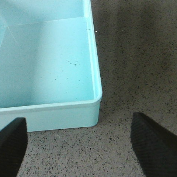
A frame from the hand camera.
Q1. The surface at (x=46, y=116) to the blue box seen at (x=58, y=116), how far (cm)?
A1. The 3D distance between the surface at (x=46, y=116) and the blue box seen at (x=58, y=116) comes to 1.7 centimetres.

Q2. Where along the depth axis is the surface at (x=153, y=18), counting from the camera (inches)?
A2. The camera is separated from the surface at (x=153, y=18) by 17.4 inches.

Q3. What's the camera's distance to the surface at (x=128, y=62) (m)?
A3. The camera is separated from the surface at (x=128, y=62) by 0.378 metres.

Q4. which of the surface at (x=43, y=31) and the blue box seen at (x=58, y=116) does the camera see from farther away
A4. For the surface at (x=43, y=31) versus the blue box seen at (x=58, y=116), the deeper object is the surface at (x=43, y=31).

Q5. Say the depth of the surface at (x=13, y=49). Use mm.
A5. The camera is separated from the surface at (x=13, y=49) by 423 millimetres.

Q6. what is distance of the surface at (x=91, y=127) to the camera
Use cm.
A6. From where the picture was taken, the surface at (x=91, y=127) is about 30.7 centimetres away.

